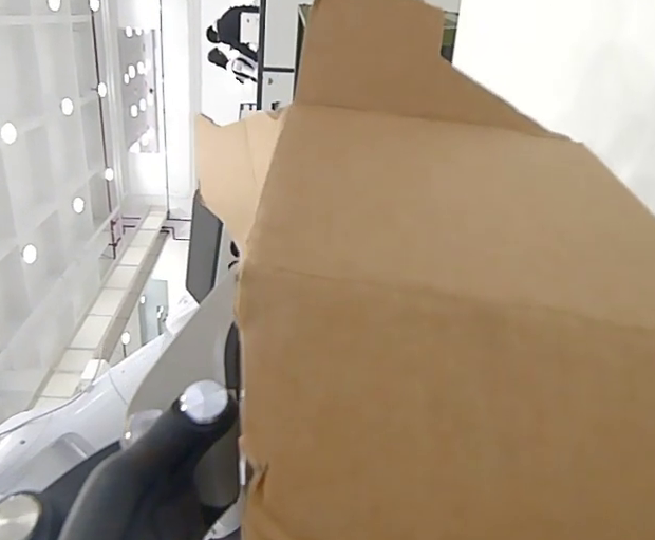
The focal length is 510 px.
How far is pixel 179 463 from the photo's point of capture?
0.250 ft

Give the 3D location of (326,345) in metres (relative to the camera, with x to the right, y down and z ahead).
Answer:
(-0.001, 0.010, 0.071)

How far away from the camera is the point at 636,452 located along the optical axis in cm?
7.2

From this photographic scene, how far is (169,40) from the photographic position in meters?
6.30

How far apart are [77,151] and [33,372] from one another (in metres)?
3.02

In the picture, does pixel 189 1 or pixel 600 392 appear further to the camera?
pixel 189 1

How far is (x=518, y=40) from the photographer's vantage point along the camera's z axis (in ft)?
1.56

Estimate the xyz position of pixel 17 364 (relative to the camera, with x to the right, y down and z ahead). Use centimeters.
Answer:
(-366.5, 108.4, 556.4)

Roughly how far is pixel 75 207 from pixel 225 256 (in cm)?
736.0

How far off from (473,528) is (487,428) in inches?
0.50

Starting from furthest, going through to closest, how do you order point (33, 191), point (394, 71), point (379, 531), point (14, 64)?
point (33, 191) → point (14, 64) → point (394, 71) → point (379, 531)

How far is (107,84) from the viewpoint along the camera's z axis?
21.948ft

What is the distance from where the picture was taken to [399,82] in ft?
0.43

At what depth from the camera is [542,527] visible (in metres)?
0.07

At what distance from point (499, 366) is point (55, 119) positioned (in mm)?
7341

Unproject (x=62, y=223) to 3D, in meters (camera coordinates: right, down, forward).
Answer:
(-3.619, -0.664, 6.461)

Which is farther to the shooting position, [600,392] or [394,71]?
[394,71]

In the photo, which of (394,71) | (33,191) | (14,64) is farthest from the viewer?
(33,191)

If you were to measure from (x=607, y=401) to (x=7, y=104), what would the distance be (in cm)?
673.3

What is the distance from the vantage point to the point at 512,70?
0.49 meters

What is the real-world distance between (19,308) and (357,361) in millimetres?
6758

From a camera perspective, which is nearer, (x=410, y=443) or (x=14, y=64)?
(x=410, y=443)

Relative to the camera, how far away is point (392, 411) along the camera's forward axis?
0.07m
